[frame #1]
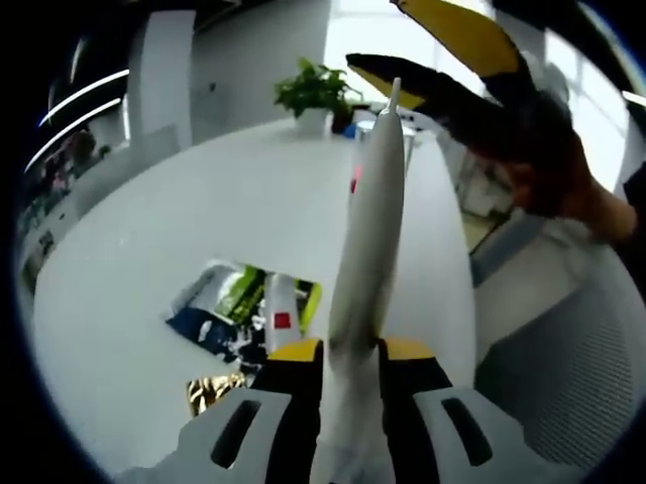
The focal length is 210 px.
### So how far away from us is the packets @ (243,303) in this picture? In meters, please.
Estimated at 0.20 m.

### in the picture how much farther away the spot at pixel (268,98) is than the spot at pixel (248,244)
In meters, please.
Close to 1.67 m.

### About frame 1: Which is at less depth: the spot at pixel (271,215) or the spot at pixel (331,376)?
The spot at pixel (331,376) is closer to the camera.

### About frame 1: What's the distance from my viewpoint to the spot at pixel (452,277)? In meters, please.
The depth is 0.25 m.

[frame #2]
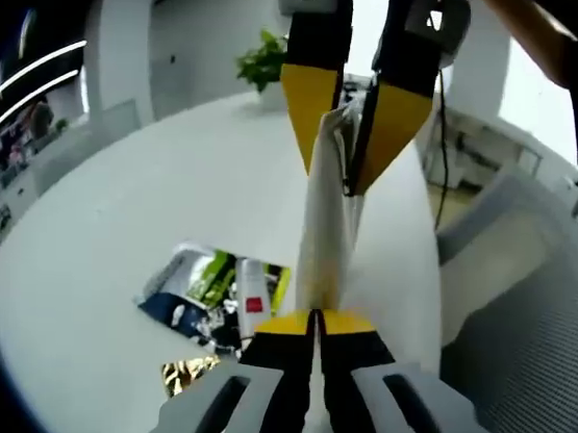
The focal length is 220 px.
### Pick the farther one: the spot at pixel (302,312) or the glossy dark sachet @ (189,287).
I think the glossy dark sachet @ (189,287).

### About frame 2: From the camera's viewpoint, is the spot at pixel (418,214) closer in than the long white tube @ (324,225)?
no

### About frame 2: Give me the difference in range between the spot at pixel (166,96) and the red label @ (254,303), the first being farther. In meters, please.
Close to 2.17 m.

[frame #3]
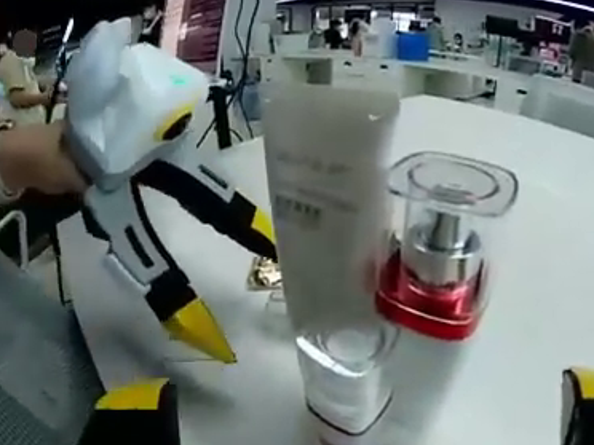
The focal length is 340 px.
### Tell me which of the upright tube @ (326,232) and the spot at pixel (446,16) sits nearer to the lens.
The upright tube @ (326,232), I think.

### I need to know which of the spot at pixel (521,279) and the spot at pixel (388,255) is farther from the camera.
The spot at pixel (521,279) is deeper.

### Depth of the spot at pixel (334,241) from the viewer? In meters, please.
0.12 m, roughly.

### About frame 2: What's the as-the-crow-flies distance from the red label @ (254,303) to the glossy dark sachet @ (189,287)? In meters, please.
0.09 m or so.

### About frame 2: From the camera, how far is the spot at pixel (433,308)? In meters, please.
0.19 m.

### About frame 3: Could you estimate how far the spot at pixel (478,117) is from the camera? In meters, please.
Somewhere near 0.81 m.

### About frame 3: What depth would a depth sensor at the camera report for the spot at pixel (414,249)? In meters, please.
Somewhere near 0.10 m.

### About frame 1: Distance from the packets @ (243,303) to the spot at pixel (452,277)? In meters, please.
Around 0.25 m, point to point.

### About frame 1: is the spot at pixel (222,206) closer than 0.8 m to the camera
yes

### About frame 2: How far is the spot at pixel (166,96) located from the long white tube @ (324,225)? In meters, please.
Straight line: 3.28 m.

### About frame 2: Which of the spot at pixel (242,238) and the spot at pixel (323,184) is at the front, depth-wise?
The spot at pixel (323,184), by the look of it.

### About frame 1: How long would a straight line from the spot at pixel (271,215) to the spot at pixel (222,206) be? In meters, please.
0.11 m

